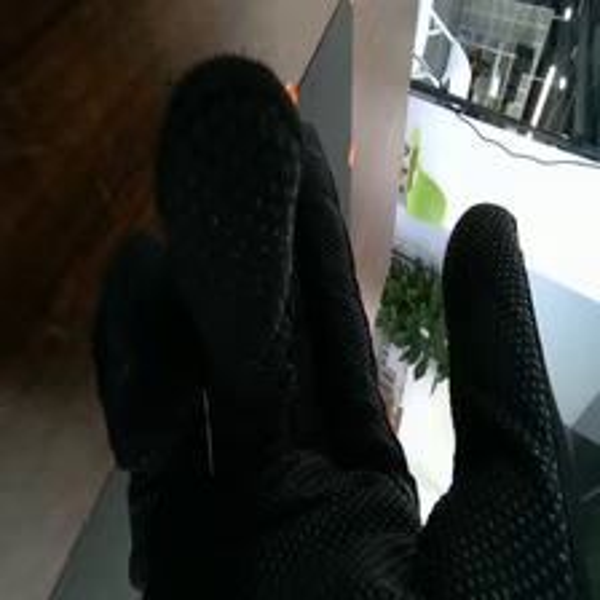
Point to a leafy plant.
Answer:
(413, 314)

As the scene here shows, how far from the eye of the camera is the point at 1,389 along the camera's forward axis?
0.09m
